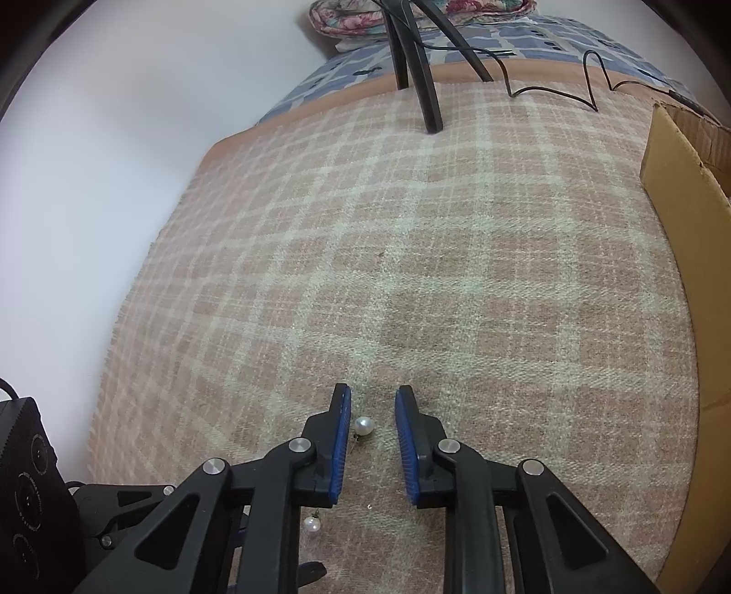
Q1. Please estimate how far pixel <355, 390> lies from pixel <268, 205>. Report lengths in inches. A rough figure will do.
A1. roughly 8 inches

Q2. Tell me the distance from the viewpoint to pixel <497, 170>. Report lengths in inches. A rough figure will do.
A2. roughly 6 inches

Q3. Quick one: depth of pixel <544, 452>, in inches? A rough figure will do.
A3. roughly 3 inches

